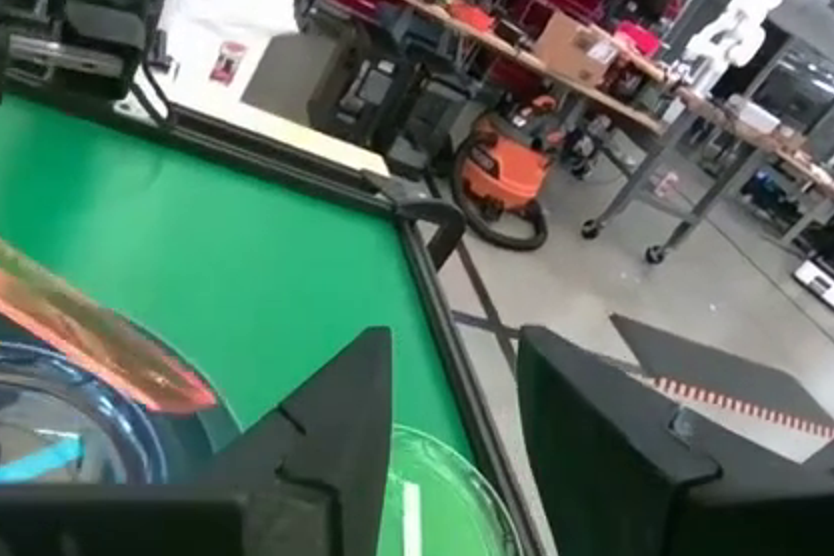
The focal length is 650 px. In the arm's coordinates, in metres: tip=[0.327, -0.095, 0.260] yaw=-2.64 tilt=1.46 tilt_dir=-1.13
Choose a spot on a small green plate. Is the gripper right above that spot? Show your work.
Small green plate: pixel (437, 517)
Where the gripper would land: below the picture
Error right in the picture ≈ 0.161 m
Error up in the picture ≈ 0.214 m
Picture right, in the arm's axes = (cos(yaw), sin(yaw)) = (cos(-2.64), sin(-2.64)) = (-0.877, -0.481)
Picture up, in the arm's axes = (-sin(yaw), cos(yaw)) = (0.481, -0.877)
Move = error right * picture right + error up * picture up = 0.161 * (-0.877, -0.481) + 0.214 * (0.481, -0.877) = (-0.038, -0.265) m
New position = tip + move = (0.327, -0.095) + (-0.038, -0.265) = (0.289, -0.360) m
Length of the move = sqrt((-0.038)^2 + (-0.265)^2) = 0.268 m
Lined up (within 0.02 m)? 0.268 >= 0.02, so no
